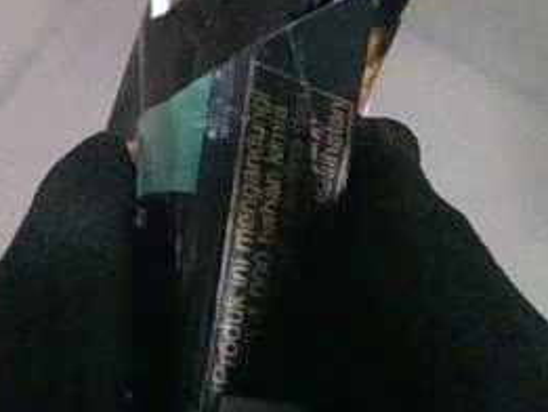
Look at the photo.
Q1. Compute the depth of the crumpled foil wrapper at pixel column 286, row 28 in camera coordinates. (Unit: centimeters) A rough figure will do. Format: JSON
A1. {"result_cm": 7}

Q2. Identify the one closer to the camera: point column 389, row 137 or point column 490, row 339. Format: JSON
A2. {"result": "point column 490, row 339"}

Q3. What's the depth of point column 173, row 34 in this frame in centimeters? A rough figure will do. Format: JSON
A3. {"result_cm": 8}

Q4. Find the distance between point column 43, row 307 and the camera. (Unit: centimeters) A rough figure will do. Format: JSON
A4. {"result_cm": 6}

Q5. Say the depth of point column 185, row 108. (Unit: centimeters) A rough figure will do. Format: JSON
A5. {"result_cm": 8}

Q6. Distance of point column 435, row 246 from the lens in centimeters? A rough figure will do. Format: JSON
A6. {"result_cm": 7}

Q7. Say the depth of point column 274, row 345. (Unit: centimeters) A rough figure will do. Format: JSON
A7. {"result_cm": 7}

